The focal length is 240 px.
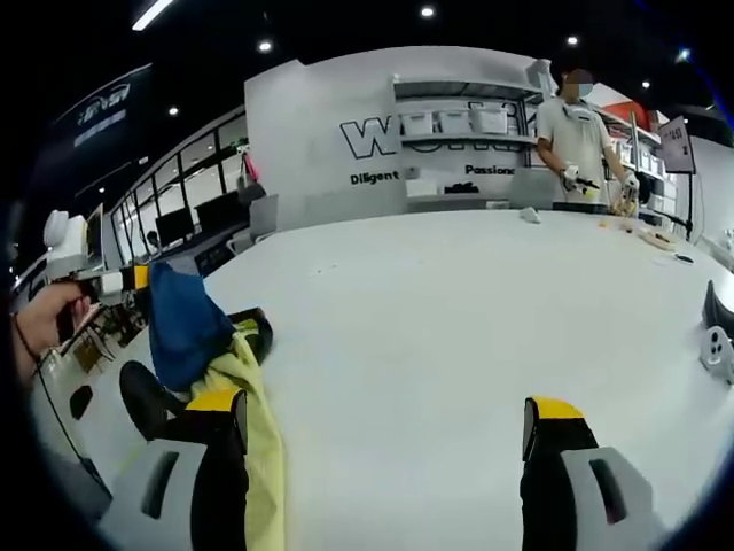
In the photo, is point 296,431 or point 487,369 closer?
point 296,431

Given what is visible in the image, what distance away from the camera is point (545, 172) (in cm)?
167.2

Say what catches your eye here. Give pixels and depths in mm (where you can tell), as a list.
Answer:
- person [580, 131]
- blue cloth [184, 321]: 207 mm

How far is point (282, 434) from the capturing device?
183 millimetres

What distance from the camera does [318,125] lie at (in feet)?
7.160

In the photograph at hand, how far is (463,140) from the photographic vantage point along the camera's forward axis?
2.186m

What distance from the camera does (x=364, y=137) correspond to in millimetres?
2278

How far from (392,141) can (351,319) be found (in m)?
2.544

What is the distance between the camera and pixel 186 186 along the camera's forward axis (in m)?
2.915

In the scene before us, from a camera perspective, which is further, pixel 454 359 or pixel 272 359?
pixel 272 359

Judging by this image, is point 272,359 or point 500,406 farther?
point 272,359

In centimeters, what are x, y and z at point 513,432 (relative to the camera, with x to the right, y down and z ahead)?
(11.1, 12.2, 15.5)

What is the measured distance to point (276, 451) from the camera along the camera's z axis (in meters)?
0.160

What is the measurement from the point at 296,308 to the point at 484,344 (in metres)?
0.302

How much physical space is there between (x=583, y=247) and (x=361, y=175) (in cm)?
241.6

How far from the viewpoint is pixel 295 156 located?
2.314 metres

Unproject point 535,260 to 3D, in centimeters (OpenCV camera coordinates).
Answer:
(33.6, -6.0, 45.2)

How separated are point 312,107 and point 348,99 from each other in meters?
0.405
